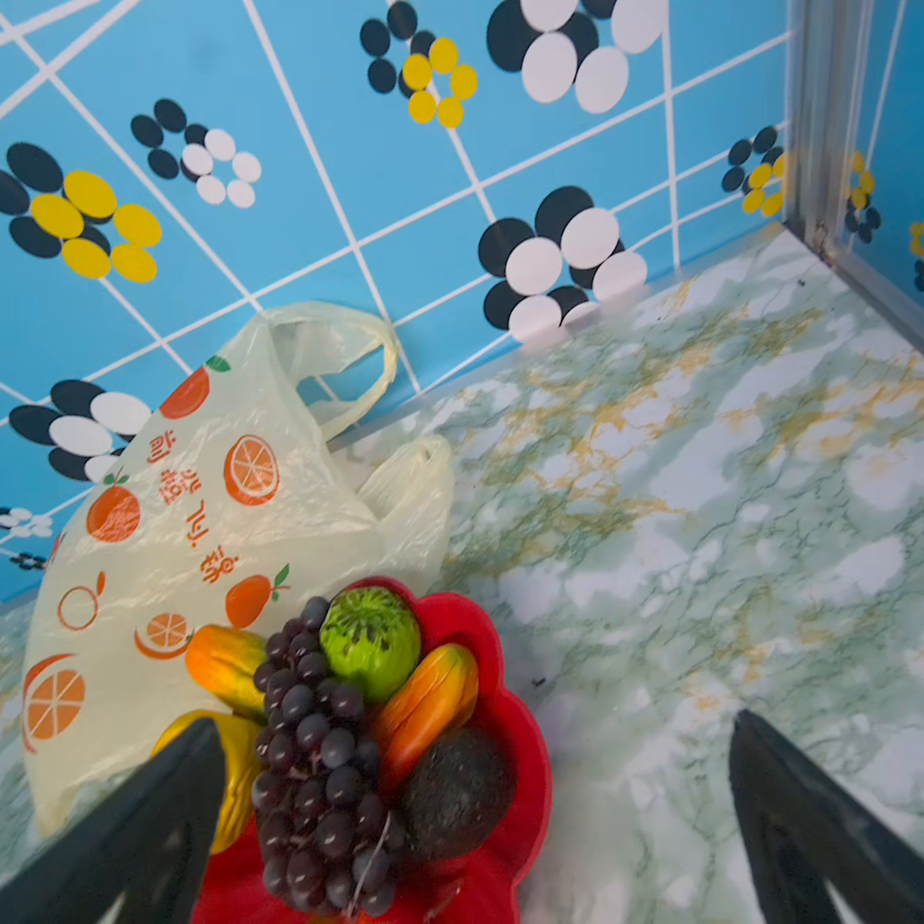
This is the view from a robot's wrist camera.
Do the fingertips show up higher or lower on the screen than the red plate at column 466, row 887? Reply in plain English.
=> In the picture, the fingertips appear higher than the red plate at column 466, row 887.
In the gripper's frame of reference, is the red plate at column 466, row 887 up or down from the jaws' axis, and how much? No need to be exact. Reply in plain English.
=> The up/down move of the end effector in its own frame that lines it up with the red plate at column 466, row 887 is 25 centimeters down.
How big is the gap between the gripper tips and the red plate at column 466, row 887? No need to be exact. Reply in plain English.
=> The distance separating the red plate at column 466, row 887 from the fingertips is 27 centimeters.
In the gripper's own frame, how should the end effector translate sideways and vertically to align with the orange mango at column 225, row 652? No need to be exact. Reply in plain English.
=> In the gripper's frame, pointing the fingers straight at the orange mango at column 225, row 652 calls for a shift of 16 centimeters left and 18 centimeters down.
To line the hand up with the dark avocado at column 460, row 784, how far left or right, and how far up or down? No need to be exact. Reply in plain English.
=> For the TCP to aim directly at the dark avocado at column 460, row 784, the required in-plane correction is 0 centimeters left and 19 centimeters down.
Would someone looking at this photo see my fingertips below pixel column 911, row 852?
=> No.
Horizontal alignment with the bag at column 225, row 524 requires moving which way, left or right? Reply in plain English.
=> The side of the gripper that the bag at column 225, row 524 is on is the left.
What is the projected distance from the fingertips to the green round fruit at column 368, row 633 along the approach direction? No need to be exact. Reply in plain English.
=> Measured along the approach axis, the fingertips are short of the green round fruit at column 368, row 633 by 18 centimeters.
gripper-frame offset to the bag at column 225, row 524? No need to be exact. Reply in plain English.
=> Using the gripper's own axes, the move from the fingertips to the bag at column 225, row 524 is 21 centimeters left, 17 centimeters down and 31 centimeters forward.
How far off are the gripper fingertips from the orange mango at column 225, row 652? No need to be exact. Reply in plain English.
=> Straight-line range from the fingertips to the orange mango at column 225, row 652: 31 centimeters.
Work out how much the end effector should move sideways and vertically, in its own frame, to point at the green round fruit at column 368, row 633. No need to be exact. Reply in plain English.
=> The sideways and vertical offset from the gripper's axis to the green round fruit at column 368, row 633 is 6 centimeters left and 16 centimeters down.
